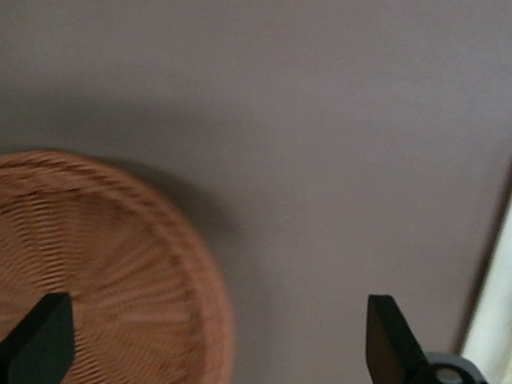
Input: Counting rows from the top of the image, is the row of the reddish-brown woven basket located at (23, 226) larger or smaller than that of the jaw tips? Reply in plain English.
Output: The row number is smaller for the reddish-brown woven basket located at (23, 226).
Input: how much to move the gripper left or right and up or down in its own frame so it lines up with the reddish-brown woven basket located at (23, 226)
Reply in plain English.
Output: Move 19.2 cm to the left and 6.6 cm down.
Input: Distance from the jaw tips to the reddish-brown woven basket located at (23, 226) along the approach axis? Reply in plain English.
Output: Looks like 26.1 cm.
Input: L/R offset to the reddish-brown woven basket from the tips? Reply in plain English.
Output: 19.2 cm to the left.
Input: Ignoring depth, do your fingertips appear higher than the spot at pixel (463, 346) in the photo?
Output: Yes.
